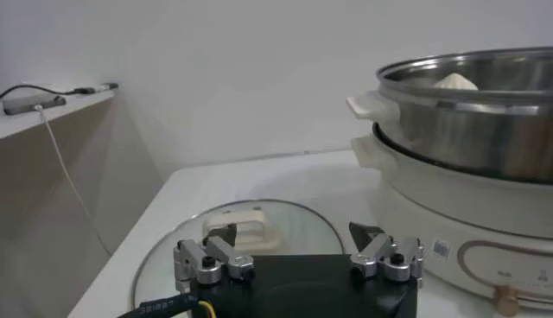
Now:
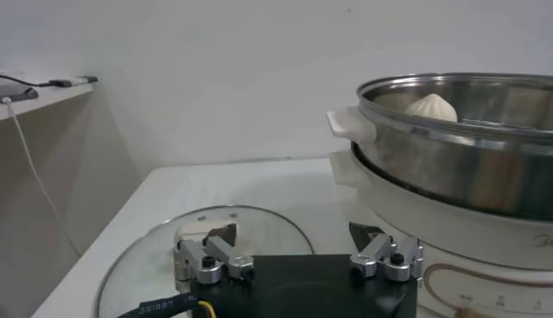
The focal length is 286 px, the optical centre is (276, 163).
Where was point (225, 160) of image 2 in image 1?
[244, 157]
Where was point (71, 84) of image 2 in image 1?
[94, 91]
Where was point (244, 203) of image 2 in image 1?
[267, 197]
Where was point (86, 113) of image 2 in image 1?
[110, 119]
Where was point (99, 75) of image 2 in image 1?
[119, 81]
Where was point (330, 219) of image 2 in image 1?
[354, 208]
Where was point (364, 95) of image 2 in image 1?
[384, 77]
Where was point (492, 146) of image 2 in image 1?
[525, 112]
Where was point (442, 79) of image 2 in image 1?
[463, 58]
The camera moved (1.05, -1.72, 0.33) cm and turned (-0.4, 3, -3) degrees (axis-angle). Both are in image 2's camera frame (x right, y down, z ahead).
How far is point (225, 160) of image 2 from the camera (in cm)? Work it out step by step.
Match in image 1: (244, 157)
Lens distortion: small
With the camera's turn undone = (244, 157) rotated by (0.4, -3, 3) degrees = (229, 153)
Parallax in y = 153 − 160 = -7 px, too small to triangulate
Estimated depth ≈ 71.0 cm
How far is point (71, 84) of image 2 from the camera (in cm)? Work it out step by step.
Match in image 1: (94, 91)
Lens distortion: small
With the camera's turn undone = (94, 91) rotated by (0.4, -3, 3) degrees = (76, 76)
Parallax in y = 76 − 84 = -8 px, too small to triangulate
Estimated depth ≈ 56.4 cm
